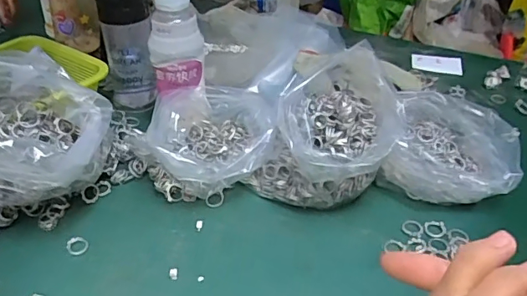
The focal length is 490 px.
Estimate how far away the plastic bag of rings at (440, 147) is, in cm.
56.2
